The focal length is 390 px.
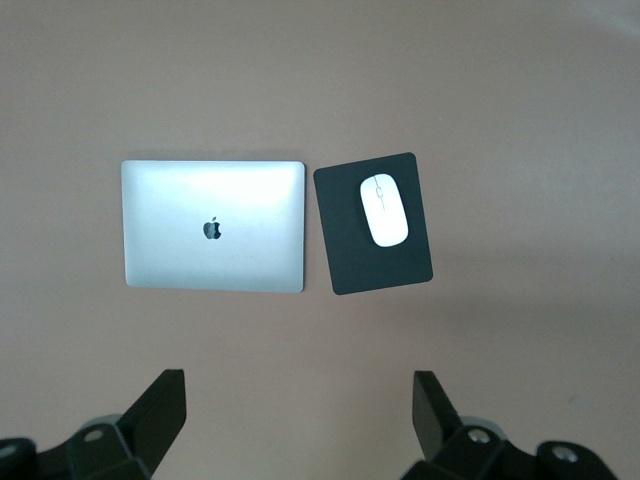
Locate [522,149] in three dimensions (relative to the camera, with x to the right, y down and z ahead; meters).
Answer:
(0.310, -0.147, 0.599)

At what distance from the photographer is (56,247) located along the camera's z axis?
2.186ft

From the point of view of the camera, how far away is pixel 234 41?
609 millimetres

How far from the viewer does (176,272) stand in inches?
25.69

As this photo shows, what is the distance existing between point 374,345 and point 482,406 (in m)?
0.210

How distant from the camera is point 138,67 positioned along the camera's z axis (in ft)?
2.046

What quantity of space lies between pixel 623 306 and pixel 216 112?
72.4 centimetres

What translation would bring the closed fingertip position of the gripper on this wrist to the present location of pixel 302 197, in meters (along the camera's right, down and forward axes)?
(-0.023, -0.137, 0.454)

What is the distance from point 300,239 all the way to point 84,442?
0.531 metres

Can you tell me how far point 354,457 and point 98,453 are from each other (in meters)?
0.668

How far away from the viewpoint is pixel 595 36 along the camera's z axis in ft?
1.886

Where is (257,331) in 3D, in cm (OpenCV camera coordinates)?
(-11.2, 14.8, 65.9)

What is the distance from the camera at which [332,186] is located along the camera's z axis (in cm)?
62.4

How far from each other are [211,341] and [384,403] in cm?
31.5

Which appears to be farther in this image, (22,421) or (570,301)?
(22,421)

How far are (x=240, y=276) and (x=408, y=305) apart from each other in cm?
28.2

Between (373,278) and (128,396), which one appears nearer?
(373,278)

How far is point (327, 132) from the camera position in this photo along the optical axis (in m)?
0.615

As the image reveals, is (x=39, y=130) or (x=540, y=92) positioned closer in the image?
(x=540, y=92)

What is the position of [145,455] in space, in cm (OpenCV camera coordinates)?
(-5.6, 6.7, 12.2)

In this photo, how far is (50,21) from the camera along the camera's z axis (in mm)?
626

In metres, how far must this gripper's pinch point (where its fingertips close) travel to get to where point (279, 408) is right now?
0.559

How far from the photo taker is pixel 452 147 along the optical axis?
0.605 meters

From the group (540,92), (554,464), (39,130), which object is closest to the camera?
(554,464)

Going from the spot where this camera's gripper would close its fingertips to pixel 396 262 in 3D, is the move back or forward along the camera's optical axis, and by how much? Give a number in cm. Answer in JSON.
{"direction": "forward", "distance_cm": 46.7}

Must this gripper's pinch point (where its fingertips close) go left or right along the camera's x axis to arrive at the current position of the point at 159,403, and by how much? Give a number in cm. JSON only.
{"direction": "left", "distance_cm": 4.4}

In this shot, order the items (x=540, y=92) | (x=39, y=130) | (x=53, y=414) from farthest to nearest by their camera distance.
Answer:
(x=53, y=414)
(x=39, y=130)
(x=540, y=92)
